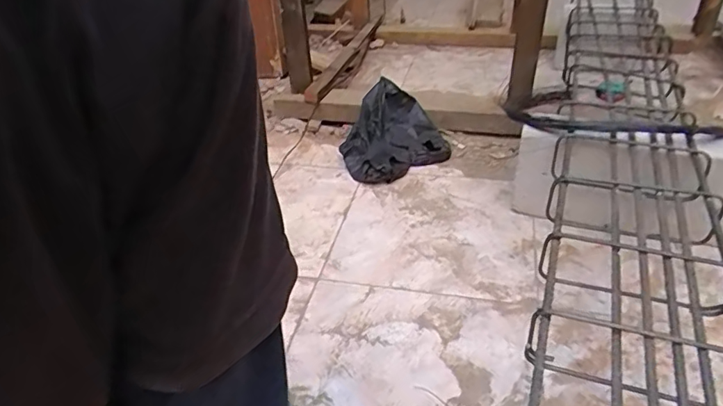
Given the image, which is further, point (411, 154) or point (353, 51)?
point (353, 51)

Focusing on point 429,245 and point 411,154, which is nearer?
point 429,245

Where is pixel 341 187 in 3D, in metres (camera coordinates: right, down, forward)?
(-0.049, -0.039, 1.285)

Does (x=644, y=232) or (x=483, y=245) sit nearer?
(x=644, y=232)

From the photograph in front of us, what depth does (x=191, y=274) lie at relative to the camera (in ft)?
0.737

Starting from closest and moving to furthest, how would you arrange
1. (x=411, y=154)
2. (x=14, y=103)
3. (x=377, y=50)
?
1. (x=14, y=103)
2. (x=411, y=154)
3. (x=377, y=50)

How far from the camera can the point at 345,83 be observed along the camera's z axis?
6.083 feet

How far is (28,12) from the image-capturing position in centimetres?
15.9

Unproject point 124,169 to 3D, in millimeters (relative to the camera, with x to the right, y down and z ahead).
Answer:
(-84, -12, 184)

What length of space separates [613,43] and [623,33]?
6.3 centimetres

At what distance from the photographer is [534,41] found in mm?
1292

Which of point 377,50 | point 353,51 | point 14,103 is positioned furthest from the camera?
point 377,50

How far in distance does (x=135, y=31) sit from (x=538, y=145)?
0.962 meters

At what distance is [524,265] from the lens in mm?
1005

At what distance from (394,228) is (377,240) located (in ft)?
0.186

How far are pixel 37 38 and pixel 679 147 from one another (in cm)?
101.4

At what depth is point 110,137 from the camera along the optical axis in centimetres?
17.7

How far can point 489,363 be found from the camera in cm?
82.2

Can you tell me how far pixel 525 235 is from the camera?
1062mm

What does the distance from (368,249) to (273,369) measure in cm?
77.3

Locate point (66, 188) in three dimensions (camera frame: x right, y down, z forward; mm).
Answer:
(-100, -5, 176)

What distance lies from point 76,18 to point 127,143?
4.2cm

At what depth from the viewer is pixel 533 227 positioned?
108.1 centimetres
